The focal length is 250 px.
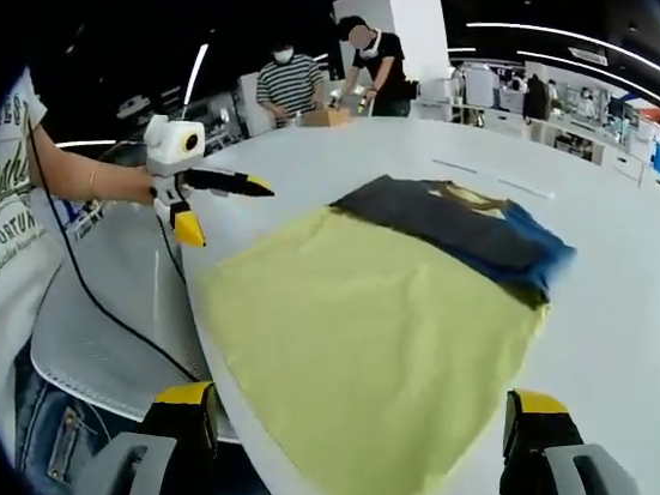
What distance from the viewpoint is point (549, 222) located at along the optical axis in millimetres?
284

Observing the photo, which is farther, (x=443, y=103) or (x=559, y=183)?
(x=443, y=103)

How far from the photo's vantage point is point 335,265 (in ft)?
0.954

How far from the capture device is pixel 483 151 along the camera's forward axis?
590 millimetres

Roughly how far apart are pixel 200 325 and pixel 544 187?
0.642 meters

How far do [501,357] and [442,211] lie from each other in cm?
23.5

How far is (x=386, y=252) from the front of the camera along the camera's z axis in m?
0.293

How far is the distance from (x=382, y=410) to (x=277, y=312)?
144 mm

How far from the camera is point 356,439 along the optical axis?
13.3cm

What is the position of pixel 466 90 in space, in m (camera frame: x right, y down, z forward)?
(1.254, -1.577, 1.857)

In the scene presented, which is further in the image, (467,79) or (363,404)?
(467,79)

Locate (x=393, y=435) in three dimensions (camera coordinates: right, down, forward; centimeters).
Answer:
(3.8, 12.1, 12.7)

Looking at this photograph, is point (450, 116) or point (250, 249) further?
point (450, 116)

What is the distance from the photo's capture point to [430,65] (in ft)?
7.758

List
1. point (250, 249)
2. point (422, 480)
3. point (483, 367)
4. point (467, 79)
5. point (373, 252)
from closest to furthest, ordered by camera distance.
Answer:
point (422, 480) → point (483, 367) → point (373, 252) → point (250, 249) → point (467, 79)

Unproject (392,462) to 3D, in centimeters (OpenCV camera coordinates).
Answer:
(3.5, 13.3, 11.3)

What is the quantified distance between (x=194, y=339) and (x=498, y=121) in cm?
255.0

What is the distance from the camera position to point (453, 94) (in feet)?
6.881

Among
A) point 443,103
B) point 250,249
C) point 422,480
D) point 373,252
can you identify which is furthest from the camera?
point 443,103

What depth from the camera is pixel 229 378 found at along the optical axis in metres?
0.200

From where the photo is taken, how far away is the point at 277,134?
57.03 inches

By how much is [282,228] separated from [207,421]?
33.8 cm

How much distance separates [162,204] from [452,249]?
359 millimetres
